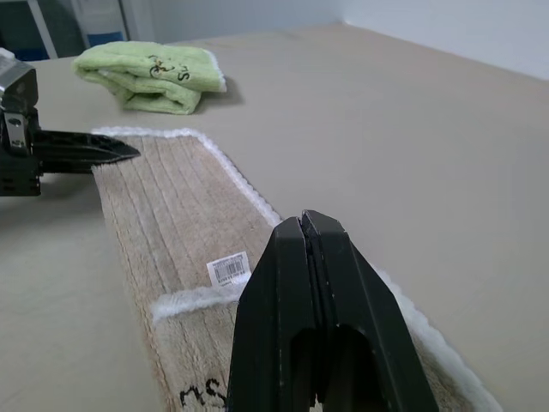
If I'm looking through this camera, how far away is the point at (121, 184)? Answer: 273 millimetres
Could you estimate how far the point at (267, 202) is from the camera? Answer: 273 millimetres
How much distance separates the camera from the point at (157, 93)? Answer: 426 millimetres
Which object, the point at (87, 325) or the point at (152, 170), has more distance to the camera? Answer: the point at (152, 170)
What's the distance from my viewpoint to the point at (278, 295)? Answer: 63 millimetres
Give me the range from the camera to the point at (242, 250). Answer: 220 millimetres
